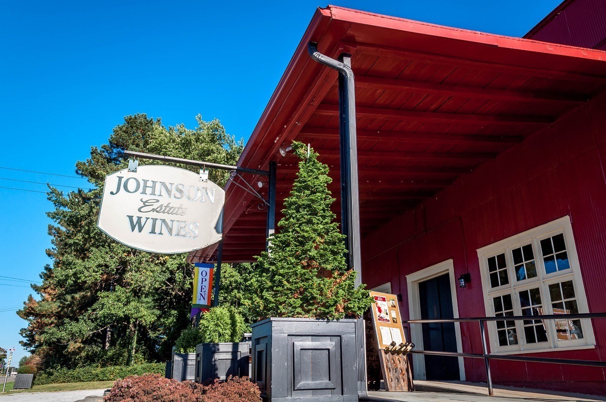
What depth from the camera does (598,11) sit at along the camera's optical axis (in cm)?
611

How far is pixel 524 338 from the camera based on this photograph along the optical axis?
6.16 meters

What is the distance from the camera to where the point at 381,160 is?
712 centimetres

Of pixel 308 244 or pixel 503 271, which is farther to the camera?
pixel 503 271

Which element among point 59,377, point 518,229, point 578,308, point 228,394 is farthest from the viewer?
point 59,377

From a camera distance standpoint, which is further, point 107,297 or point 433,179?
point 107,297

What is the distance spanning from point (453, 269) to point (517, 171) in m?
2.17

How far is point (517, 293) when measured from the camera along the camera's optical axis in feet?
21.0

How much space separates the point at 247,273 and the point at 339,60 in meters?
21.0

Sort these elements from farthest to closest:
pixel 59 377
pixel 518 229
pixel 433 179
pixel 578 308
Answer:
1. pixel 59 377
2. pixel 433 179
3. pixel 518 229
4. pixel 578 308

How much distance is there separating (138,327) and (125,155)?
22401 millimetres

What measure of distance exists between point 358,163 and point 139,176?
11.3ft

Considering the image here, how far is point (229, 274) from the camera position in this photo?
77.4ft

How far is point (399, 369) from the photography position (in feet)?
17.0

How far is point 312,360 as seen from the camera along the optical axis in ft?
10.9

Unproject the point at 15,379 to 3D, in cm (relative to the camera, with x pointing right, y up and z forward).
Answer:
(-1500, -934, 2302)

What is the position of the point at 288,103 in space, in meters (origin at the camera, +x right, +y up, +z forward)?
(-0.17, 1.16, 5.25)

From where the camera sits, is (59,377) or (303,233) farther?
(59,377)

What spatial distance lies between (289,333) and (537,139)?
493 cm

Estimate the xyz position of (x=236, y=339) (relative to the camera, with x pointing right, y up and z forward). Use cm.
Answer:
(-102, -213, 674)

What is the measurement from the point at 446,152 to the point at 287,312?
4.55 metres

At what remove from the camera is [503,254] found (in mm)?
6848

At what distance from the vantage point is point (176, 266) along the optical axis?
24.4 meters
